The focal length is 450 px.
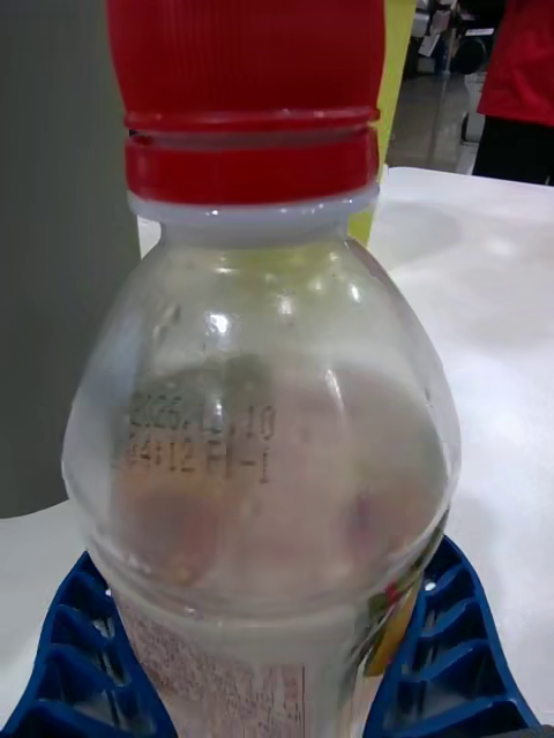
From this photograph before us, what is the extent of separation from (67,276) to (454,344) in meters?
0.291

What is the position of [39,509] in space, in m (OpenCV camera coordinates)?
(-0.128, 0.075, 0.246)

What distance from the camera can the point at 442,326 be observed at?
0.387 metres

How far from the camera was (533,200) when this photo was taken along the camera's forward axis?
651mm

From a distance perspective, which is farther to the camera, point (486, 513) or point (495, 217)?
point (495, 217)

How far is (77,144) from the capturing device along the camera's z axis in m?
0.174

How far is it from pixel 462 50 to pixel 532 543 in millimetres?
2252

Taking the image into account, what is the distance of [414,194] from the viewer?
0.686 metres

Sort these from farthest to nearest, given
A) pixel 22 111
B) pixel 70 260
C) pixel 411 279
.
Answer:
pixel 411 279, pixel 70 260, pixel 22 111

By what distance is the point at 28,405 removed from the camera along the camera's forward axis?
0.207 m

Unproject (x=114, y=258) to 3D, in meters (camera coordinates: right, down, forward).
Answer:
(-0.075, -0.053, 0.211)

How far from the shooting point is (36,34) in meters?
0.147

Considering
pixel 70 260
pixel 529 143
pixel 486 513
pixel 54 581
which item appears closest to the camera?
pixel 70 260

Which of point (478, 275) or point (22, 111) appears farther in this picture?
point (478, 275)

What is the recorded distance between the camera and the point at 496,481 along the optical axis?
0.255m

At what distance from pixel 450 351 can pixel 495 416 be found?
0.253 ft

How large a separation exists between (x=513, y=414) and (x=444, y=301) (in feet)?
0.511

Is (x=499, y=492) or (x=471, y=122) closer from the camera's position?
(x=499, y=492)

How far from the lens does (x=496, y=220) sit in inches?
23.11

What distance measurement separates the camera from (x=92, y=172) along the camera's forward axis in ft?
0.604

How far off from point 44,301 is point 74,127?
2.70 inches

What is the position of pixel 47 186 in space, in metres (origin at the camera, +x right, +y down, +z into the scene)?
(-0.086, -0.070, 0.171)

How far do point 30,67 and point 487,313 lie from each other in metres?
0.373
